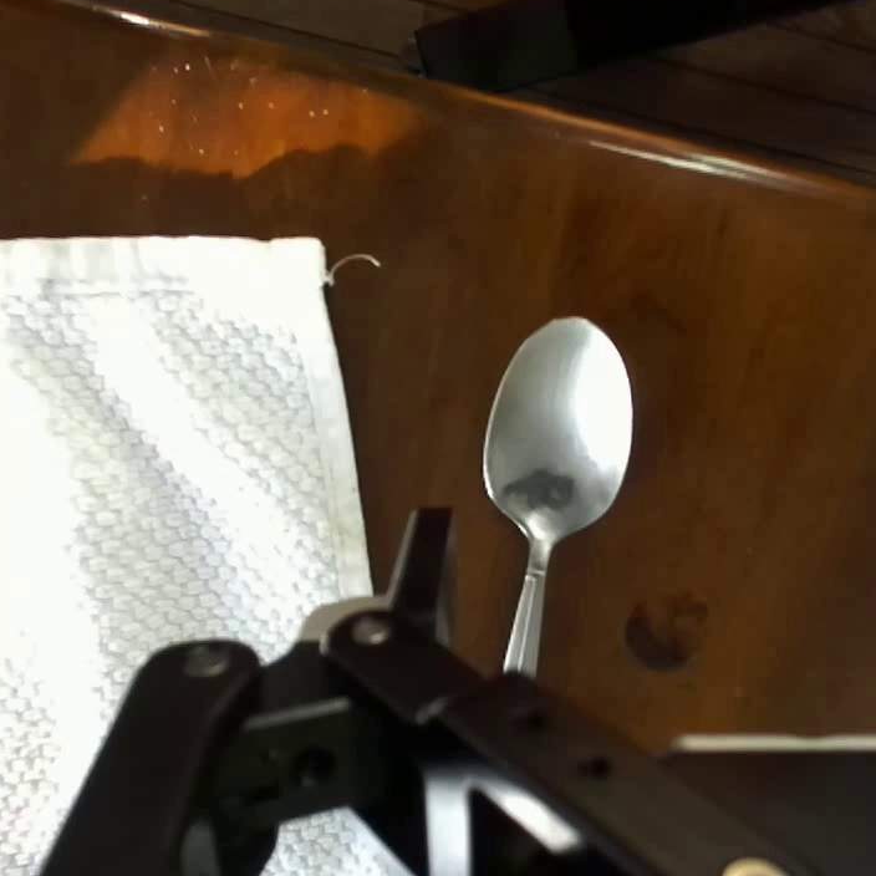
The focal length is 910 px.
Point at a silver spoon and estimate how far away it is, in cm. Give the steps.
Position in the image: (559, 428)
Edge pixels: (484, 483), (608, 508)
Apparent size = sqrt((608 - 484)^2 + (508 - 483)^2) = 126 px
True size ≈ 3.1 cm
Distance from the camera = focal length * true size / apparent size = 910 * 3.1 / 126 = 22.4 cm
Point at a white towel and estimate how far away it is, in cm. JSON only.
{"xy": [205, 478], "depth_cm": 22.1}
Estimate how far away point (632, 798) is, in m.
0.079
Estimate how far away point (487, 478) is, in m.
0.223
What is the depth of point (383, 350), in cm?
22.0
